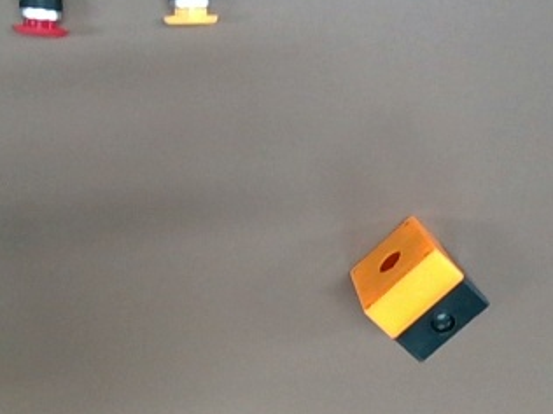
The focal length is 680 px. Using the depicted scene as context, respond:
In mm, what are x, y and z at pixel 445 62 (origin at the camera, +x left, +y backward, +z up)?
(-130, -521, 112)

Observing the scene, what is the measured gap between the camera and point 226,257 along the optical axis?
0.56 m

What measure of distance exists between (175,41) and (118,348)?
269 mm

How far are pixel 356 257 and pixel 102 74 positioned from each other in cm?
25.2

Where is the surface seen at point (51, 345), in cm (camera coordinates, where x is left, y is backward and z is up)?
(19.5, -58.4, -12.0)

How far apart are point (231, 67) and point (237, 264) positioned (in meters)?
0.16

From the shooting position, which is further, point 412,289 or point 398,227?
point 398,227

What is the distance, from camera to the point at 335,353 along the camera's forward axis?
60.1cm

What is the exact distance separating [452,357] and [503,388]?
0.06 m

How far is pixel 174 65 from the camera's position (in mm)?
511

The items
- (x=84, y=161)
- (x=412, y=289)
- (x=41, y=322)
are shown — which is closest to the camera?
(x=412, y=289)

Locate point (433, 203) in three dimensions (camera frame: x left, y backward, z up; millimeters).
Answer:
(-129, -559, 3)

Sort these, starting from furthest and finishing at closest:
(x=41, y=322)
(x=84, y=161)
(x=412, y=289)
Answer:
(x=41, y=322) > (x=84, y=161) > (x=412, y=289)

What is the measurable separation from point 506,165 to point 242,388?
0.982 ft

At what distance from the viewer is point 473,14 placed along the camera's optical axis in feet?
1.67

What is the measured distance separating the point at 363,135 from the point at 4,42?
28.1 centimetres

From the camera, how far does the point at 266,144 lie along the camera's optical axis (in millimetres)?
536

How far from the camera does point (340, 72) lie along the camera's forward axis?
20.45 inches

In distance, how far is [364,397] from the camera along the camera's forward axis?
0.62 meters

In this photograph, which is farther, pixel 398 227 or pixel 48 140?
pixel 398 227

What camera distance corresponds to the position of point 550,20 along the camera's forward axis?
51.4 cm

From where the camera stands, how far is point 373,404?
0.62 m
